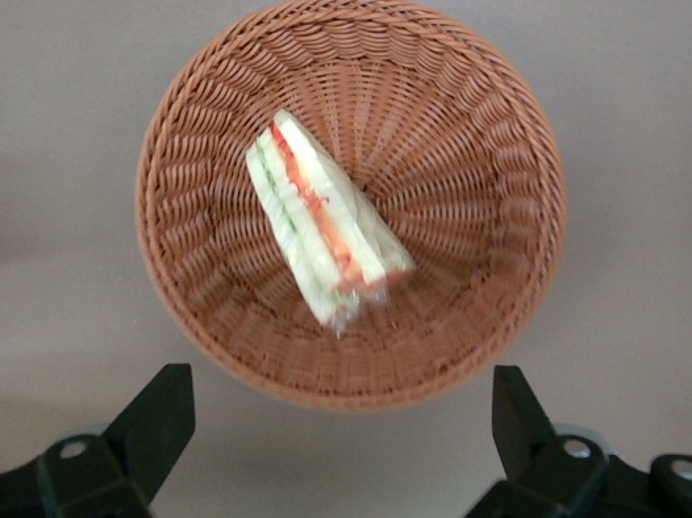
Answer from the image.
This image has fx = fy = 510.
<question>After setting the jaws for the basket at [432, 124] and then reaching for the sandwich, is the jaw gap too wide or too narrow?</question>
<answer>too wide</answer>
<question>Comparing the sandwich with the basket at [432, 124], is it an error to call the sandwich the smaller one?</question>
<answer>no</answer>
